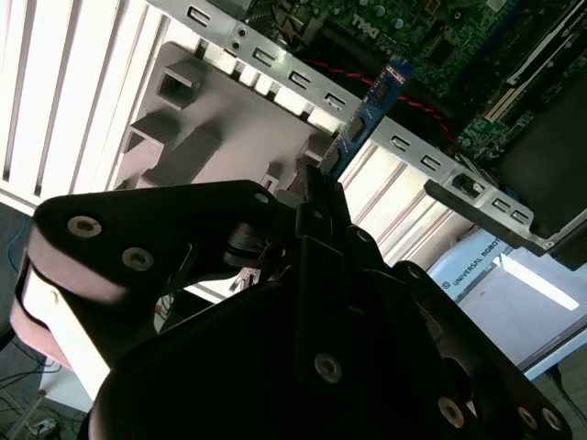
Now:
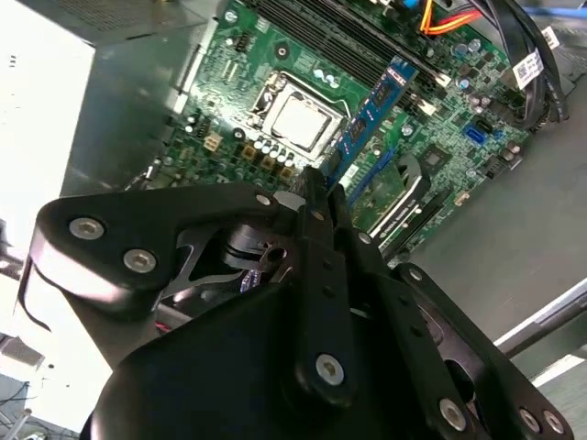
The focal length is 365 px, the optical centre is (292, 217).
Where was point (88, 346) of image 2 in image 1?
on the gripper
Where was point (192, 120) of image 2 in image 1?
out of view
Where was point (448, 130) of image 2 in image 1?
out of view
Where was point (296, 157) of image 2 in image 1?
out of view
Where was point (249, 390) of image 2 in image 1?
on the gripper
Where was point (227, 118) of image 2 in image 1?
out of view
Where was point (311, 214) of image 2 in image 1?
moved
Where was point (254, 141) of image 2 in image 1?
out of view
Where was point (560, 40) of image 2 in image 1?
out of view
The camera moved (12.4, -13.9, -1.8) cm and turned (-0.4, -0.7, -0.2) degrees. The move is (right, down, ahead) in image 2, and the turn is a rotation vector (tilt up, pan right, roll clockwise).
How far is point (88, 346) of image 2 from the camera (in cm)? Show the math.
Same point in image 1: it moves with the camera, so can't triangulate
Depth: about 6.8 cm
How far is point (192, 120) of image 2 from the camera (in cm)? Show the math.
Same point in image 1: out of view, so can't triangulate
Depth: about 30.2 cm
